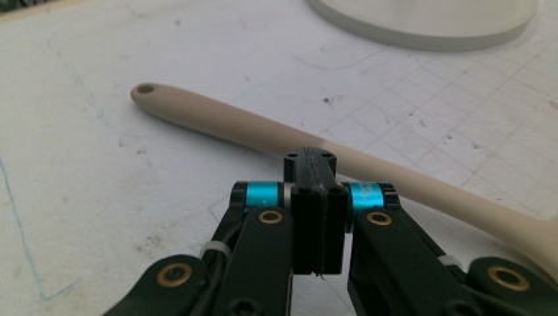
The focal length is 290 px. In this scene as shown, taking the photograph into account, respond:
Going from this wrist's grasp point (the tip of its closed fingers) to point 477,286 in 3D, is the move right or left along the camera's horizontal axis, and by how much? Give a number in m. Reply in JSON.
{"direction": "right", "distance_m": 0.028}

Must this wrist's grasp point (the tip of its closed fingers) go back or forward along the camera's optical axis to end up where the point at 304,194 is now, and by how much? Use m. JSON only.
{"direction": "back", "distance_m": 0.034}

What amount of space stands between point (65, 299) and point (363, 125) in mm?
167

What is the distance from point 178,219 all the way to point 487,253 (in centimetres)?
13.0

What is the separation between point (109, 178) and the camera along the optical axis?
149 millimetres

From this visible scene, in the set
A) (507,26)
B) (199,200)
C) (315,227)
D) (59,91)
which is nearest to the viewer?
(315,227)

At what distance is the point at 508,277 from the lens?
0.180 ft

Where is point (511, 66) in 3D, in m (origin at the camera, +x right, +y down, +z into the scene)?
(0.172, -0.068, 0.210)

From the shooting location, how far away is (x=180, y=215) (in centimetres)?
13.6

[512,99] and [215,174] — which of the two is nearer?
[215,174]

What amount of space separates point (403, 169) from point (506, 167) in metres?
0.073

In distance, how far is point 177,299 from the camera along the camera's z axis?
0.162ft

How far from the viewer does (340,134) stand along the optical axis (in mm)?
168

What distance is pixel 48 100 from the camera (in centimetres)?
18.6

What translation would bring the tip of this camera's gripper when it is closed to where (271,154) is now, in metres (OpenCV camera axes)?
(-0.014, -0.009, 0.044)

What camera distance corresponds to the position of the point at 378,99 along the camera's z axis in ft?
0.613

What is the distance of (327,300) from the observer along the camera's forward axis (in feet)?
0.372

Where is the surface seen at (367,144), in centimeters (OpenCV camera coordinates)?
(5.1, -0.8, 16.3)

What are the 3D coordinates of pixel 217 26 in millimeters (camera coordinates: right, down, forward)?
(-53, -112, 244)

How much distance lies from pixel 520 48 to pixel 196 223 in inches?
10.80

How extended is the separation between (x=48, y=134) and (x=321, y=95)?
0.169 meters

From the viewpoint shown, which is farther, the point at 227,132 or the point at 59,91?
the point at 59,91

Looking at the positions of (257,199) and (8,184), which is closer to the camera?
(257,199)

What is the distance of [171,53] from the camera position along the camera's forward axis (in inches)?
8.66

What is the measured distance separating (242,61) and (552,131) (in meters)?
0.203

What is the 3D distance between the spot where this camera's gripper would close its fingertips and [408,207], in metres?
0.053

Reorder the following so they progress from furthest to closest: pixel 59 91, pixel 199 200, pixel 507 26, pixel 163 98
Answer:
pixel 507 26
pixel 59 91
pixel 163 98
pixel 199 200
